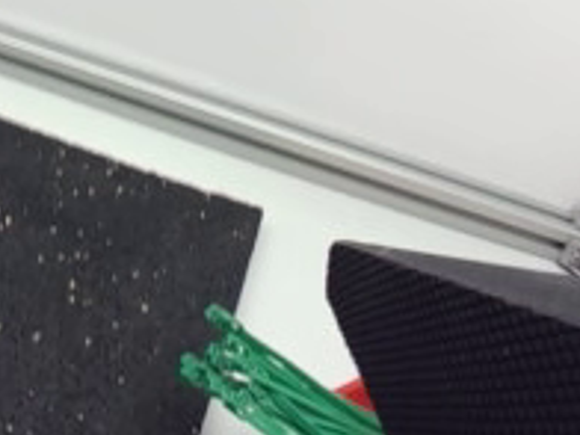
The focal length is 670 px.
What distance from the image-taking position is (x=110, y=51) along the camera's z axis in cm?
62.1

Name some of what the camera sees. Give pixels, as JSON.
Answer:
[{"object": "ties", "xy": [282, 412]}]

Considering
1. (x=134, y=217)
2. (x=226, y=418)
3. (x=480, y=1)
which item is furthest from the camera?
(x=480, y=1)

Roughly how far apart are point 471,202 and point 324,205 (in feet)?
0.49

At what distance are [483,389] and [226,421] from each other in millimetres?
348

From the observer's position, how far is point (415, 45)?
596 millimetres

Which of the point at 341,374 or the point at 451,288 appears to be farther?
the point at 341,374

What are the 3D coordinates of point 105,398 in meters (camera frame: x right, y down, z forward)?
(-0.102, 0.108, 0.373)

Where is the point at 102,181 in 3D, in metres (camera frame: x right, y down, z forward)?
(-0.147, -0.027, 0.513)

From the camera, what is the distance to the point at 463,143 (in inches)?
25.56

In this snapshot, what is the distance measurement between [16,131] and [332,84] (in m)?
0.29

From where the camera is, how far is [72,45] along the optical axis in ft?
2.01

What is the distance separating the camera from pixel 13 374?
1.180 feet

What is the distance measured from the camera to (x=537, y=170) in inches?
25.89

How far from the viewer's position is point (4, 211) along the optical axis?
451 millimetres

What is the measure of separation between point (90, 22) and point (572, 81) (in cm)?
47.3

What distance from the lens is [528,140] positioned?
2.099 ft

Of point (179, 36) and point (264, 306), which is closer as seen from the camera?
point (264, 306)
